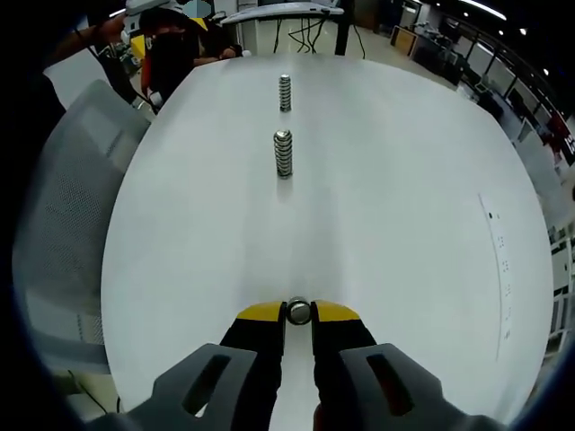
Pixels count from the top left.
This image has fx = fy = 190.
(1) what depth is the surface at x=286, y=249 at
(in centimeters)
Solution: 16.8 cm
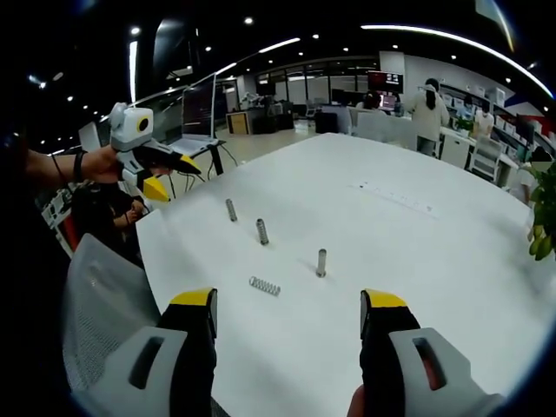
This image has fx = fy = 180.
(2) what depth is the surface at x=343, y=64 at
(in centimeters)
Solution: 413.9 cm
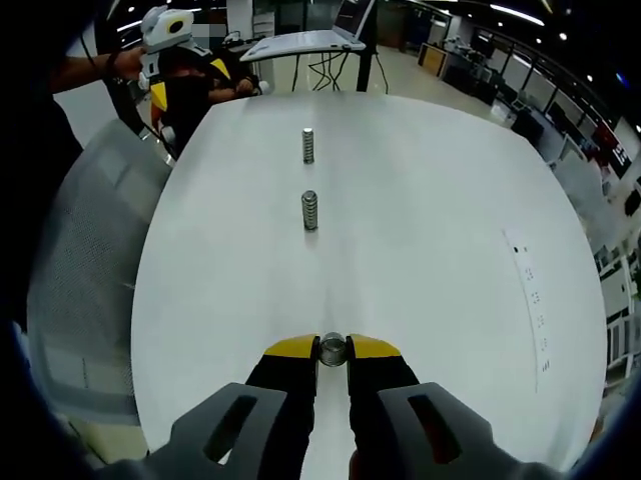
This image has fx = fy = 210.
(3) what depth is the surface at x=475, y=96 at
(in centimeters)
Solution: 281.2 cm
